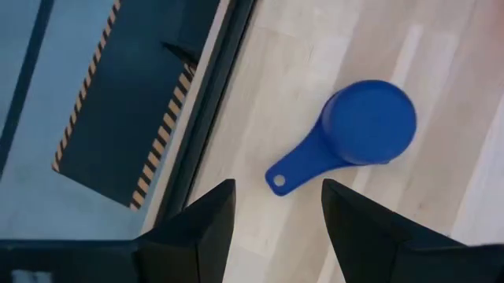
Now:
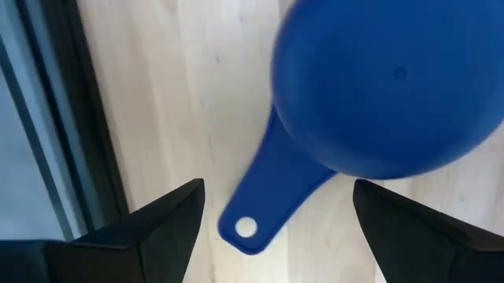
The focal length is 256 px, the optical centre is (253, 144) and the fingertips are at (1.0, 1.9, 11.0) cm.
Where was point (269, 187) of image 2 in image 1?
[299, 164]
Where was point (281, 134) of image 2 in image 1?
[318, 136]
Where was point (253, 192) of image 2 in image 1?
[289, 163]
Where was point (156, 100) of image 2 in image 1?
[256, 101]
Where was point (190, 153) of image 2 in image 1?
[261, 131]
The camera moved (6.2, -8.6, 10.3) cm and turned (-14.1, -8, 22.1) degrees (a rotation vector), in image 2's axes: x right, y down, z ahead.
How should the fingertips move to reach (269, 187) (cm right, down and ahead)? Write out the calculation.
Match in image 1: (299, 164)
Lens distortion: small
Corrected for the turn = (299, 164) rotated by (14.1, 8, -22.1) degrees = (330, 74)
Disparity in y = 74 - 187 = -113 px
Pixels from centre = 74 - 144 = -70 px
Depth = (focal length * move down - pixels from centre * move ahead) / disparity = (256 * (-8.6) - (-70) * 10.3) / (-113) = (-2201.6 - (-721)) / (-113) = -1480.6 / (-113) = 13.1 cm
Right of the camera = (x - centre x) * depth / focal length = (269 - 253) * 13.1 / 256 = 0.8 cm
Down from the camera = (y - centre y) * depth / focal length = (187 - 144) * 13.1 / 256 = 2.2 cm
Offset = (right, down, depth) - fingertips = (0.8, 2.2, 13.1) - (1.0, 1.9, 11.0) = (-0.2, 0.3, 2.1) cm
Is that point where the fingertips would close? no
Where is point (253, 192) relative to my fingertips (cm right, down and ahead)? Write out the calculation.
Match in image 1: (289, 163)
Lens distortion: small
Corrected for the turn = (289, 163) rotated by (14.1, 8, -22.1) degrees = (319, 78)
Disparity in y = 78 - 192 = -114 px
Pixels from centre = 78 - 144 = -66 px
Depth = (focal length * move down - pixels from centre * move ahead) / disparity = (256 * (-8.6) - (-66) * 10.3) / (-114) = (-2201.6 - (-679.8)) / (-114) = -1521.8 / (-114) = 13.3 cm
Right of the camera = (x - centre x) * depth / focal length = (253 - 253) * 13.3 / 256 = 0.0 cm
Down from the camera = (y - centre y) * depth / focal length = (192 - 144) * 13.3 / 256 = 2.5 cm
Offset = (right, down, depth) - fingertips = (0.0, 2.5, 13.3) - (1.0, 1.9, 11.0) = (-1.0, 0.6, 2.3) cm
Is that point where the fingertips would close? no
